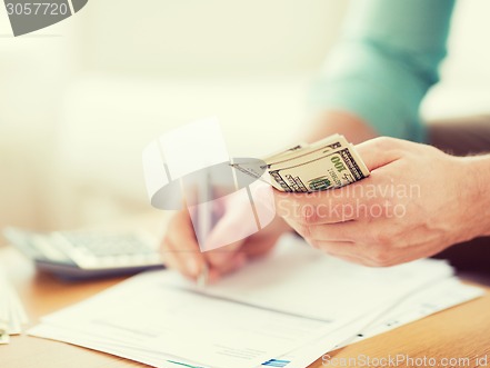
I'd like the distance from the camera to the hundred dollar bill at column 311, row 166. 26.4 inches.
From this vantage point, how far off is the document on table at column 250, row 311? 31.1 inches.
